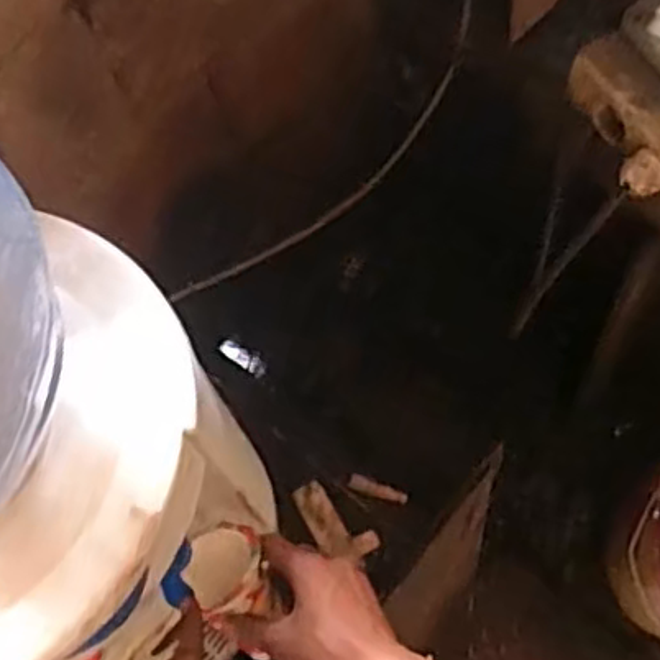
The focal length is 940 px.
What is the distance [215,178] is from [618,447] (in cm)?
71.3

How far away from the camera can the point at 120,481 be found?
1.668 ft

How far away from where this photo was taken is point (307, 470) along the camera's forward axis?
5.205 feet

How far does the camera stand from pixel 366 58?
3.978 feet

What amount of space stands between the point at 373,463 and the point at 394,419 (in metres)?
0.082

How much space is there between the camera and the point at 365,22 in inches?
45.96

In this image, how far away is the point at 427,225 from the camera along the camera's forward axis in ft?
4.888

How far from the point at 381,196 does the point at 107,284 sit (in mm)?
987

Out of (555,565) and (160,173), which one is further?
(555,565)

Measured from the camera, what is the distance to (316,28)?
1.117 metres

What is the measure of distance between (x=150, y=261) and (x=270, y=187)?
19.7 cm

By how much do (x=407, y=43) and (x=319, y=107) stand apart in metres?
0.145

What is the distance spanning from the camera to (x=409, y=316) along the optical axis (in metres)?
1.527

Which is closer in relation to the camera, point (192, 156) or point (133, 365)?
point (133, 365)

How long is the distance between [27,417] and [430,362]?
1159 mm

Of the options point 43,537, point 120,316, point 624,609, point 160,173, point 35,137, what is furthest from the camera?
point 624,609

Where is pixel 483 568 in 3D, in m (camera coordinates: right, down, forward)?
(0.232, 0.360, 1.393)

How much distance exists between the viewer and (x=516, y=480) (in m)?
1.449

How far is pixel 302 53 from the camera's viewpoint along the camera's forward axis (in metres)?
1.132

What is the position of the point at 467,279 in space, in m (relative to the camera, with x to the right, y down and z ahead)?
(0.220, -0.079, 1.480)

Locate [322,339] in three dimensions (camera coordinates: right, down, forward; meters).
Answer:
(-0.010, 0.016, 1.570)

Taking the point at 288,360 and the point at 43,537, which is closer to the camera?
the point at 43,537

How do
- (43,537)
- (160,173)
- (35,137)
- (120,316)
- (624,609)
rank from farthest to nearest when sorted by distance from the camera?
(624,609) > (160,173) > (35,137) > (120,316) > (43,537)
